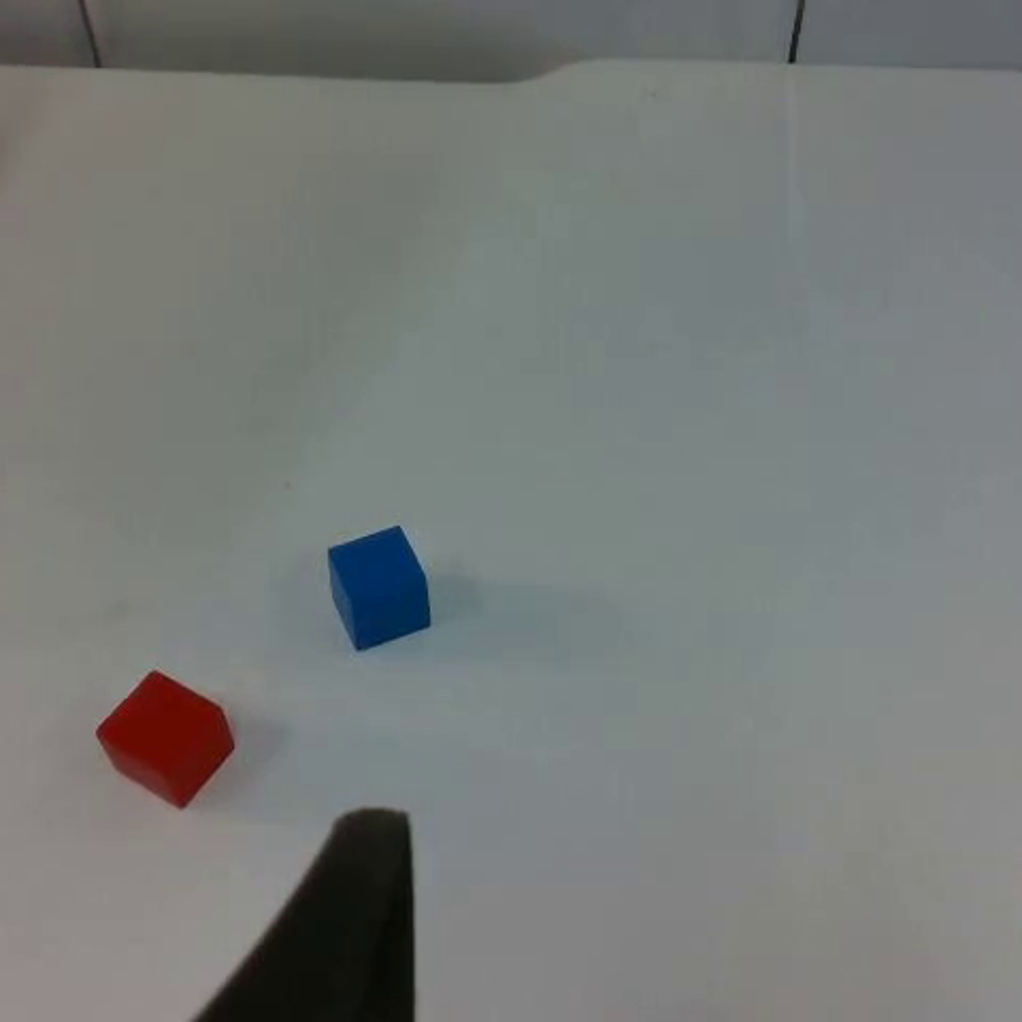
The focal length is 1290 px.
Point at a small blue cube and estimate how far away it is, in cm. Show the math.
Position in the image: (380, 588)
Edge pixels: (363, 538), (397, 639)
Size in the image = √((397 - 363)² + (639 - 538)²) = 107 px
Physical size ≈ 3.9 cm
Depth = focal length · physical size / size in the image = 1290 · 3.9 / 107 = 47.0 cm
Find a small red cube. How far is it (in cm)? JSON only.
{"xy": [167, 739], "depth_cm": 42.1}
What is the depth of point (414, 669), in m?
0.468
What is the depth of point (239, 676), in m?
0.468
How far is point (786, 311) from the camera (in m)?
0.587
